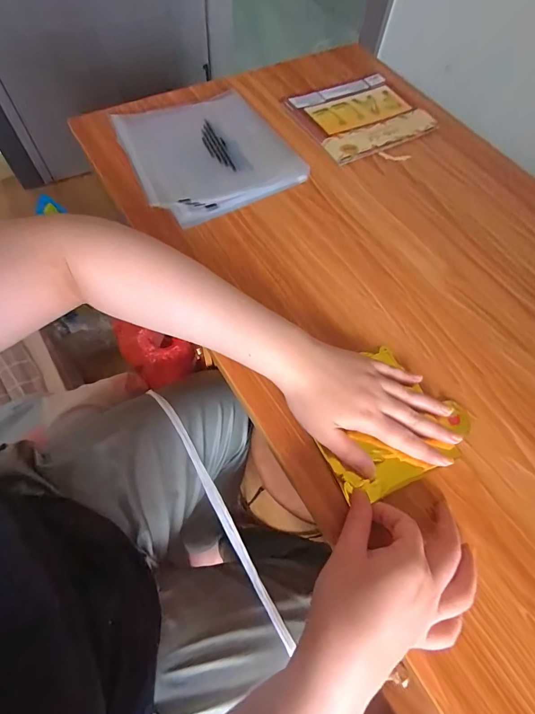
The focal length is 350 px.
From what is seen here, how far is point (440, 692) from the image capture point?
263 millimetres

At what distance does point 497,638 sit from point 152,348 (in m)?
0.57

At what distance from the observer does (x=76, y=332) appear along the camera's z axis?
1057mm

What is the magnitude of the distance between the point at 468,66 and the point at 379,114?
431 mm

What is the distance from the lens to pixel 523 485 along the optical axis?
32.5 centimetres

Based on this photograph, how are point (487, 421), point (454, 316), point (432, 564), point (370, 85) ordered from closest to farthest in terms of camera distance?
point (432, 564) → point (487, 421) → point (454, 316) → point (370, 85)

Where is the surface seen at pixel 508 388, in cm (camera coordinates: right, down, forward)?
(25.1, 3.3, 36.6)

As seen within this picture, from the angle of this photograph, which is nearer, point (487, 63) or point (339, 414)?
point (339, 414)

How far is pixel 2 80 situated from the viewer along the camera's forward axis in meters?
1.30

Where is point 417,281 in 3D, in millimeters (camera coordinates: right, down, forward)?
(182, -91, 427)

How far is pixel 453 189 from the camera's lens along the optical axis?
1.658 feet

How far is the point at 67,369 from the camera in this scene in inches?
42.41

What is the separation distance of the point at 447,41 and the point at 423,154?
44.8 centimetres

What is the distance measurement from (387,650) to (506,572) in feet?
0.47

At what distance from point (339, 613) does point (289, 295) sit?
302mm

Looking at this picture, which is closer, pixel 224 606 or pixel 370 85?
pixel 224 606

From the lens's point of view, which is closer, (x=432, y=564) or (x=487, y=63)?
(x=432, y=564)

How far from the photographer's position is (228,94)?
0.53 m

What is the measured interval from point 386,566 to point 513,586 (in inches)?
5.64

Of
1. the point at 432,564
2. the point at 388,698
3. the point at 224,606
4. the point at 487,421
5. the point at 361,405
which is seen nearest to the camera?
the point at 432,564

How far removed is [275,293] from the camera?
0.41 m

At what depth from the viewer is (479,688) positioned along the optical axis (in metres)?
0.26

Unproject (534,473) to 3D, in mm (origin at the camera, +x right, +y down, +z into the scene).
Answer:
(250, 110, 329)
